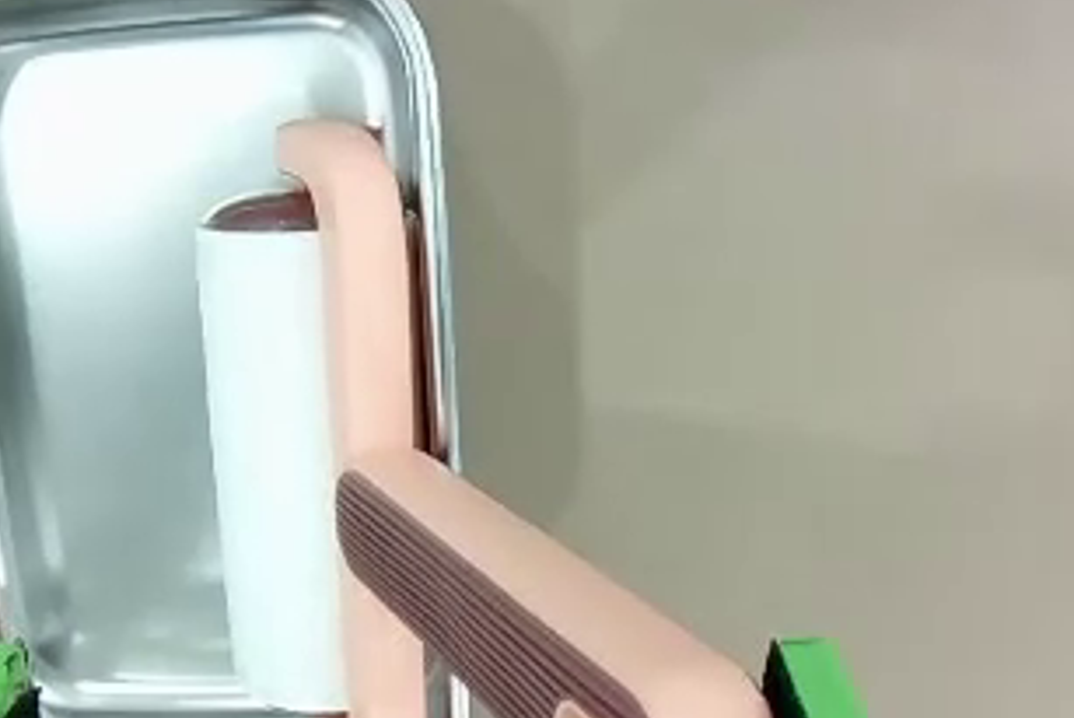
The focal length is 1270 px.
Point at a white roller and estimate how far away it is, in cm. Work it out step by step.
Position in the image: (260, 274)
Opposite edges: (257, 233), (291, 709)
Size in the image = √((291 − 257)² + (709 − 233)²) = 477 px
True size ≈ 9.6 cm
Depth = focal length × true size ÷ size in the image = 1270 × 9.6 ÷ 477 = 25.6 cm
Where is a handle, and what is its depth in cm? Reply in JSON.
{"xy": [634, 712], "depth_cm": 14.0}
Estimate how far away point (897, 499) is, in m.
0.288
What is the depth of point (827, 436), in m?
0.285
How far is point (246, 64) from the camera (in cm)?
27.0
